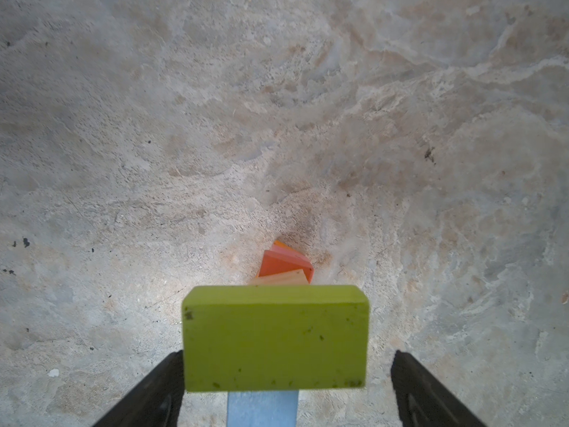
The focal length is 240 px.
(1) What's the distance to the spot at pixel 349,126 from the camera position?
1. 314 mm
2. 190 mm
Solution: 2. 190 mm
(2) Say the depth of the spot at pixel 125,215.
1. 45 mm
2. 382 mm
3. 188 mm
4. 92 mm
Solution: 3. 188 mm
(3) From the camera, how far is the spot at pixel 275,166?
1. 305 mm
2. 190 mm
3. 490 mm
4. 787 mm
Solution: 2. 190 mm
(4) What is the true 3D distance from the spot at pixel 275,166 to the spot at pixel 187,77?
1. 375 mm
2. 181 mm
3. 42 mm
4. 88 mm
Solution: 4. 88 mm
(5) Estimate the camera's range to the spot at pixel 183,133.
1. 1098 mm
2. 186 mm
3. 336 mm
4. 607 mm
Solution: 2. 186 mm
(6) What's the range from the camera to the spot at pixel 400,280?
1. 415 mm
2. 199 mm
3. 96 mm
Solution: 2. 199 mm
(7) What distance is the spot at pixel 187,77 from the camera at?
1. 184 mm
2. 25 mm
3. 49 mm
4. 95 mm
Solution: 1. 184 mm
